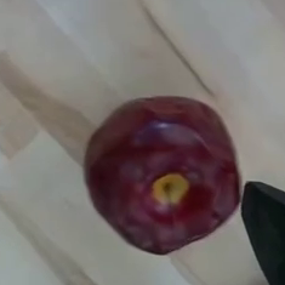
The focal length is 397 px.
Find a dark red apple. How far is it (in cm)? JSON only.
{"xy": [162, 173], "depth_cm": 14.9}
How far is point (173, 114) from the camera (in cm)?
15.2
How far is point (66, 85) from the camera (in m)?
0.219
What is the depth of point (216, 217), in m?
0.154
